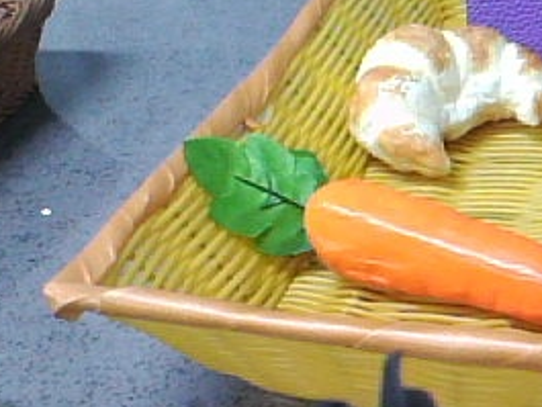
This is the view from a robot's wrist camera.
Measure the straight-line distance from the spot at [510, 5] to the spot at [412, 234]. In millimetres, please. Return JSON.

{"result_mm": 194}

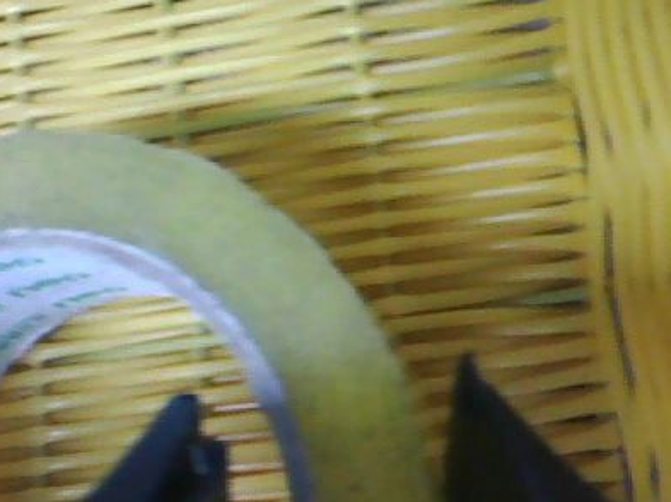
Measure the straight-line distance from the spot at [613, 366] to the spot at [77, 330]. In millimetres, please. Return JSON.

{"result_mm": 101}

